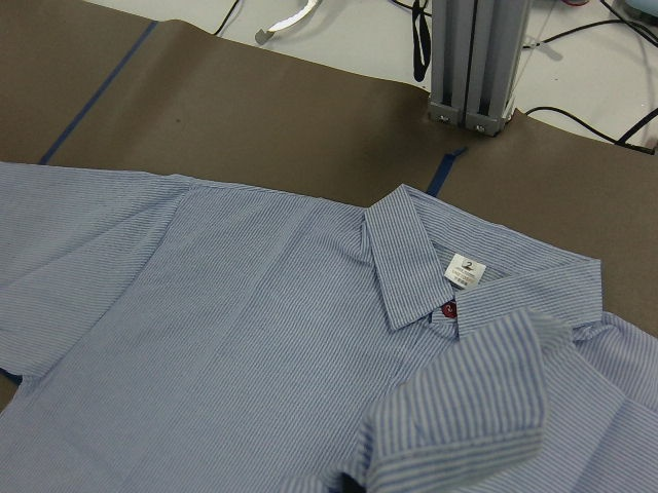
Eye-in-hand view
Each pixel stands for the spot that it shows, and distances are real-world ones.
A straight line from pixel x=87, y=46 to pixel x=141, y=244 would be 30.7 cm long.
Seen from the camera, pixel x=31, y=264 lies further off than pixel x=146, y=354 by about 6.2 cm.
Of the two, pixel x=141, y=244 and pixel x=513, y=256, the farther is pixel x=141, y=244.
